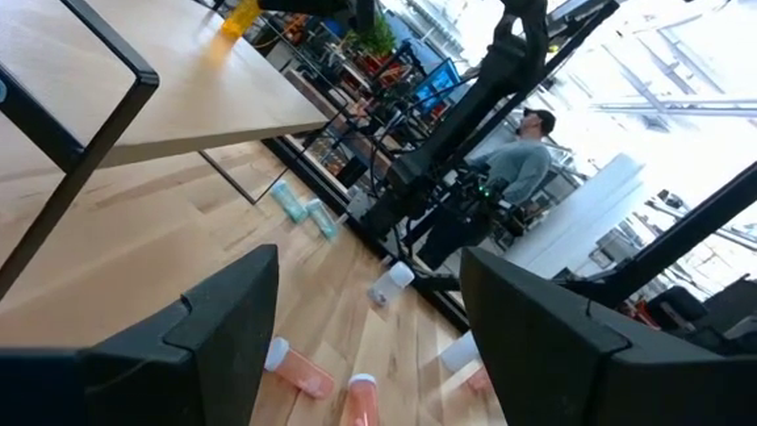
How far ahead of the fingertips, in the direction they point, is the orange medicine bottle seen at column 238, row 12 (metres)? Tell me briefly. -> Approximately 0.394 m.
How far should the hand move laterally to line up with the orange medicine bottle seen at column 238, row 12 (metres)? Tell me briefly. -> My estimate is 0.119 m to the left.
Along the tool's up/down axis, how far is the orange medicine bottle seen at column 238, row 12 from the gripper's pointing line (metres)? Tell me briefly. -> Approximately 0.082 m up.
